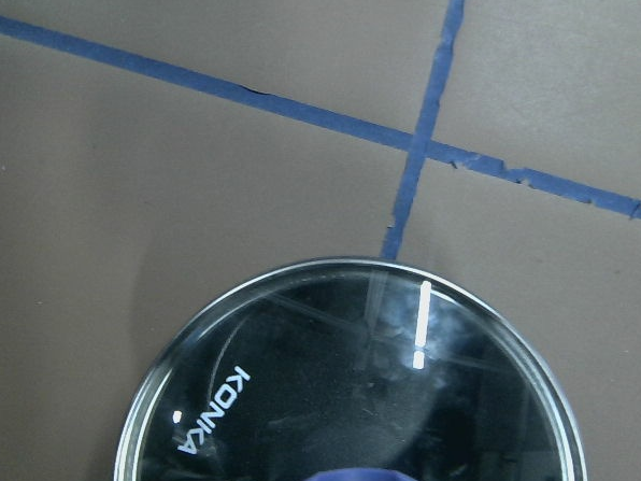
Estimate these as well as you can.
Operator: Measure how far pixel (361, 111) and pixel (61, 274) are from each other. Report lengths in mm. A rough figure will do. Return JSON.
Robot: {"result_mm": 190}
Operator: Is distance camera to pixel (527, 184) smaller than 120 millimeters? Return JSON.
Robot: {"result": false}
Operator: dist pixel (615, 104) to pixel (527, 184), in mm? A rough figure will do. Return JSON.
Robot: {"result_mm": 67}
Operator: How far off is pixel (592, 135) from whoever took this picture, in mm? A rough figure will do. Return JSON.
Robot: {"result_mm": 276}
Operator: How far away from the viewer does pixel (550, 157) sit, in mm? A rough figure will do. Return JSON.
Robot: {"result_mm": 276}
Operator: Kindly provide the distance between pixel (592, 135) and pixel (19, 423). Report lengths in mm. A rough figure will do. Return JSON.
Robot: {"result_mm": 355}
